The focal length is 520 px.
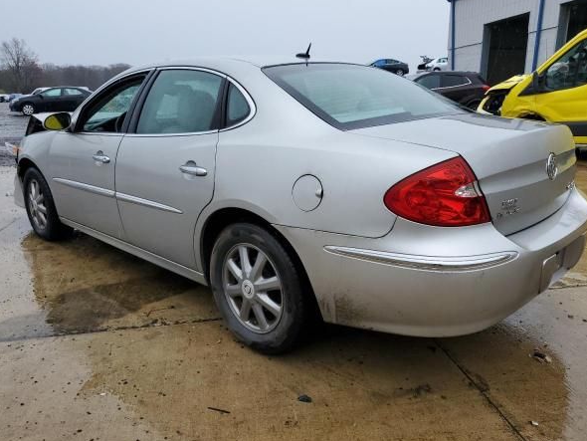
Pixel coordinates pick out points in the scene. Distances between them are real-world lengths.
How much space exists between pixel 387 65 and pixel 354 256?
1400 inches

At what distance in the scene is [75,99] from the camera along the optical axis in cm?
2324

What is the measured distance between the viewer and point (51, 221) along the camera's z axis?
14.4ft

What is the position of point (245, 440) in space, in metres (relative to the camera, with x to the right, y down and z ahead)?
(-0.19, 0.89, 2.10)

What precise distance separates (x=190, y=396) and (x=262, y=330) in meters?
0.48

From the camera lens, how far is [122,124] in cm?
339

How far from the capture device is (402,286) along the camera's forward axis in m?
2.03

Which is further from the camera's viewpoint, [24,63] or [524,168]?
[24,63]

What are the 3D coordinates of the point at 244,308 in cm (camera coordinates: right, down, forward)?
(-26, 46, 270)

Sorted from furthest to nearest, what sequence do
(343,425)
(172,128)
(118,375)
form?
(172,128) → (118,375) → (343,425)

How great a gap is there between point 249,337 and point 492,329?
1.37 m

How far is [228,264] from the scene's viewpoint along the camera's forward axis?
8.93 ft

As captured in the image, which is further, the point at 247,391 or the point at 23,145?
the point at 23,145

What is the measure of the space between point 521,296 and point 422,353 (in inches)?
28.5

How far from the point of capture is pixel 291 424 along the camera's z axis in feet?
7.16

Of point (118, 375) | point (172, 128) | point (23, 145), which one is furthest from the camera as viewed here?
point (23, 145)

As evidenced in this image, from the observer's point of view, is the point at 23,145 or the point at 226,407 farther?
the point at 23,145

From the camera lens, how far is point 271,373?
8.33ft

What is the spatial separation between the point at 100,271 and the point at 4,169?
6.17 metres

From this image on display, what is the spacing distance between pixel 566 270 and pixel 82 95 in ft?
80.1

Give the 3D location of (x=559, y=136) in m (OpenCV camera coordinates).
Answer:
(1.31, -0.41, 2.52)

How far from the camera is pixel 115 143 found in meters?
3.35

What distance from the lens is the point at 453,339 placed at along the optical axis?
279 cm
